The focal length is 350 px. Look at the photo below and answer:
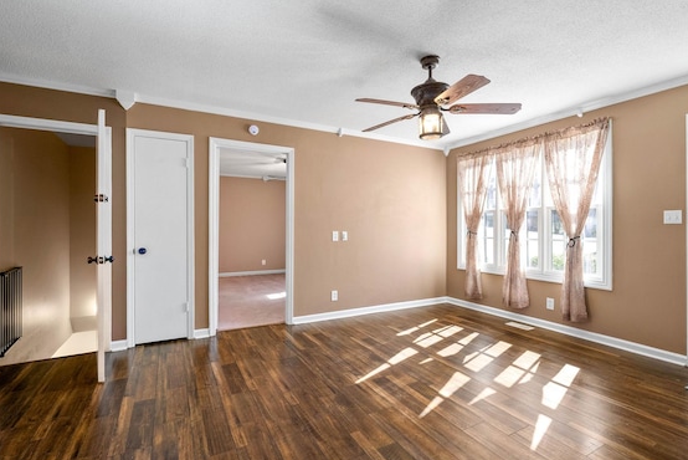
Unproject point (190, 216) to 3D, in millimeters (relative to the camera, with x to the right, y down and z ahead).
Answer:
(-1674, -147, 3812)

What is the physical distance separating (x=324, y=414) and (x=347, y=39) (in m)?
2.58

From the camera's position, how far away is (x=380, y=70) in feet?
9.50

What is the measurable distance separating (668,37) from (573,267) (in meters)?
2.26

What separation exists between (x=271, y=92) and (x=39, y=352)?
432 centimetres

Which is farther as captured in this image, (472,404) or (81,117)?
(81,117)

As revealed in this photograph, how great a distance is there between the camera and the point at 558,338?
3782mm

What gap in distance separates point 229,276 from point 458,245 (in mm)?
5712

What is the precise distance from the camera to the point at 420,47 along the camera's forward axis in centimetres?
252

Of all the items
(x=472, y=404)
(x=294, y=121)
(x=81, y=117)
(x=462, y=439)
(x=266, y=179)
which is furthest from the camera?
(x=266, y=179)

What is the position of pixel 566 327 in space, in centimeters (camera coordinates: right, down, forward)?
(255, 111, 392)

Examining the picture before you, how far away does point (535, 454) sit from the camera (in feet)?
6.21

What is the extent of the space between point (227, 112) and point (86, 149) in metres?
3.07

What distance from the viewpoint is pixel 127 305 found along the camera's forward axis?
11.7ft

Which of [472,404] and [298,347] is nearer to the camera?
[472,404]

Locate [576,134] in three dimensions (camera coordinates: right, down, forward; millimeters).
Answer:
(2580, -1055, 3754)

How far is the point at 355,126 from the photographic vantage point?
4.57 m

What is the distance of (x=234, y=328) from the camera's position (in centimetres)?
422

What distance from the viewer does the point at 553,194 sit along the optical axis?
389cm

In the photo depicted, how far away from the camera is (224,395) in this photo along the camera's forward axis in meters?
2.58

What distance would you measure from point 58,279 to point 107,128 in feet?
10.1

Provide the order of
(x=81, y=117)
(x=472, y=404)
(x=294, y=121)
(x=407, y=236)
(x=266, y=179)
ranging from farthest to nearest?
(x=266, y=179), (x=407, y=236), (x=294, y=121), (x=81, y=117), (x=472, y=404)
